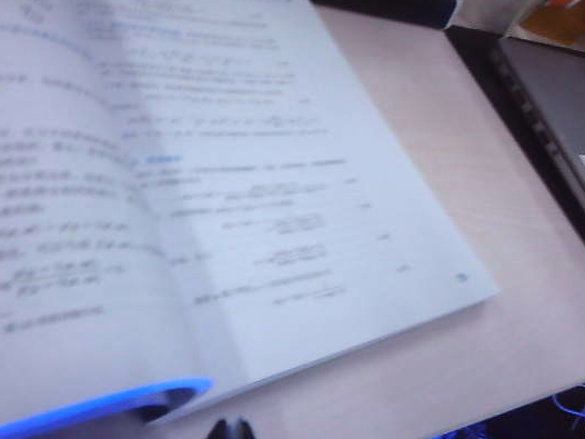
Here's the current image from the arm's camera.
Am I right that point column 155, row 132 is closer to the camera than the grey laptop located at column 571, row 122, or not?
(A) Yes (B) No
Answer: (A)
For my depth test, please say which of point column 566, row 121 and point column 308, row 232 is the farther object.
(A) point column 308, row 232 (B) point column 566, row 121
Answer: (B)
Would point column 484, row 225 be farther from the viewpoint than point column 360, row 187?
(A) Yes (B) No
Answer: (A)
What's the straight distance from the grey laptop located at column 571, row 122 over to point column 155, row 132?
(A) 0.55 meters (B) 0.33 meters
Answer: (B)
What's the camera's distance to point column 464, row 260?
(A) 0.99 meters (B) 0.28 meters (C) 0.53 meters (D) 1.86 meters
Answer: (B)
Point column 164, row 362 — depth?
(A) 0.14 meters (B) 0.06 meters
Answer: (A)
